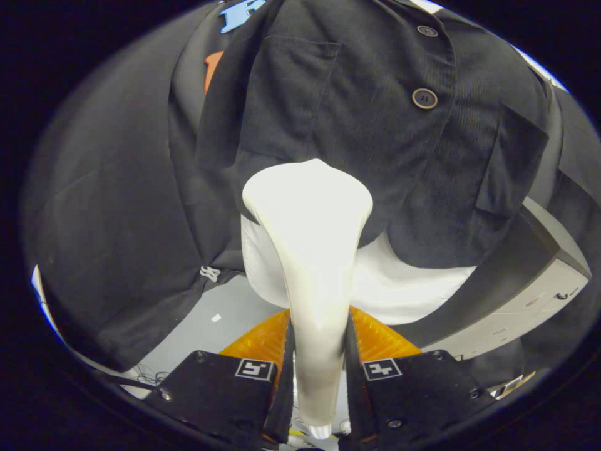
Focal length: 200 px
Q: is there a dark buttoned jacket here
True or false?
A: True
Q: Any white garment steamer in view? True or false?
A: True
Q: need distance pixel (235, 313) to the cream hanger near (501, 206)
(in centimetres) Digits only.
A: Cream hanger not visible
